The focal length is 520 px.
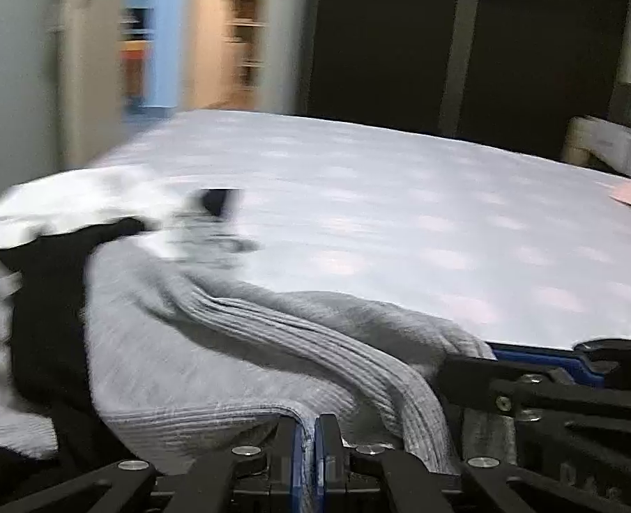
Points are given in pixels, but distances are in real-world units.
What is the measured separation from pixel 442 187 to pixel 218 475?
42.12 inches

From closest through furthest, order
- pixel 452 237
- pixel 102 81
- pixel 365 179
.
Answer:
pixel 452 237, pixel 365 179, pixel 102 81

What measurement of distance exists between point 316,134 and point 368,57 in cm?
114.7

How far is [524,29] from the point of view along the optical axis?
2.19m

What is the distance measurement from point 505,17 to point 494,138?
60.3 centimetres

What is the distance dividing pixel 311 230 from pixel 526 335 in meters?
0.36

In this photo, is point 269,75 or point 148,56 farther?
point 148,56

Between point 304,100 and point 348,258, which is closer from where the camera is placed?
point 348,258

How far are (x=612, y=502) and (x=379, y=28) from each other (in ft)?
8.12

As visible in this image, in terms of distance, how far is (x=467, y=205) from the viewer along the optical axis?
3.343ft

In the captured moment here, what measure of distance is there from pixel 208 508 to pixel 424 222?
0.85 m

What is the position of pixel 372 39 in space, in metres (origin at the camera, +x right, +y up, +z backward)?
(0.264, 1.019, -2.292)

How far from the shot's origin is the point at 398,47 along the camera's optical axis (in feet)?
7.53

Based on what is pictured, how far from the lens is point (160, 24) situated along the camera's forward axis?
3.13m

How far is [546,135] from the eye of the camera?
2.38 meters

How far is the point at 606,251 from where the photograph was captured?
3.037 ft

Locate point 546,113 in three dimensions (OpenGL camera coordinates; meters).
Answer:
(1.129, 0.721, -2.335)

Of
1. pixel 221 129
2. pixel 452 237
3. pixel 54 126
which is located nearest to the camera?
pixel 452 237

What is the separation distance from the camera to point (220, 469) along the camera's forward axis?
92 millimetres

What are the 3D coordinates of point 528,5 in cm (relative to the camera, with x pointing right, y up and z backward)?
(99.9, 121.0, -213.6)

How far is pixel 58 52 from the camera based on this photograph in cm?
160.2

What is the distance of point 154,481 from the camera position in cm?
8.8

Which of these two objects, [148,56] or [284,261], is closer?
[284,261]
